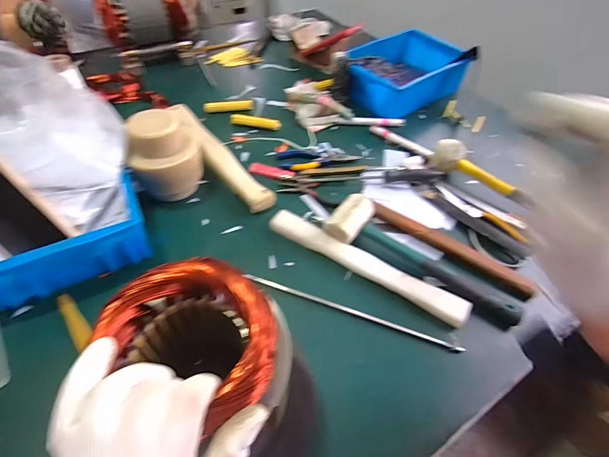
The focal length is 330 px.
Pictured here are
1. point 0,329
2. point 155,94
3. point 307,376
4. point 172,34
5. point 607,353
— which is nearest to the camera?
point 607,353

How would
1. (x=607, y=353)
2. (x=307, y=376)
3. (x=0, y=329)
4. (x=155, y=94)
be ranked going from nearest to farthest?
(x=607, y=353) → (x=307, y=376) → (x=0, y=329) → (x=155, y=94)

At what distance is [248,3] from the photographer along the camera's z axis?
7.205 feet

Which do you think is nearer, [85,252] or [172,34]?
[85,252]

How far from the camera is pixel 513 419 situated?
3.799 ft

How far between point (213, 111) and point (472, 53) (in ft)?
1.978

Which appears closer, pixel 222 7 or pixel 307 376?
pixel 307 376

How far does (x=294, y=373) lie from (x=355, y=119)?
1.774ft

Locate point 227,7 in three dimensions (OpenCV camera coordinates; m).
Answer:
(-0.520, -1.489, 2.235)

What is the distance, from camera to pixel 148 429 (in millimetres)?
178

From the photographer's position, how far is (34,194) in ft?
1.365

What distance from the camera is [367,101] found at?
0.762 meters

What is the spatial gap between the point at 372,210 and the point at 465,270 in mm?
160

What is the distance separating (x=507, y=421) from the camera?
45.78 inches

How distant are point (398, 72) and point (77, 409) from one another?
93.3 centimetres

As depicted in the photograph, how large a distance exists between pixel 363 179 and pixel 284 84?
0.411 metres

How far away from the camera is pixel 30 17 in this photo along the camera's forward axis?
0.755m

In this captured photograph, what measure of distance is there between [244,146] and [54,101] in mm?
304

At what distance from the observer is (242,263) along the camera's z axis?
19.16 inches

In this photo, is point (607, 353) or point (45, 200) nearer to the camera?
point (607, 353)

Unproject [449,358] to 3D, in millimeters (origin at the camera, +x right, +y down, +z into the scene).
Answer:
(180, 161, 412)

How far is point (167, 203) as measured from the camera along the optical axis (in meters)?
0.559

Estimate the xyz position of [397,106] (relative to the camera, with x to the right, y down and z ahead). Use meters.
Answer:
(0.205, -0.267, 0.729)
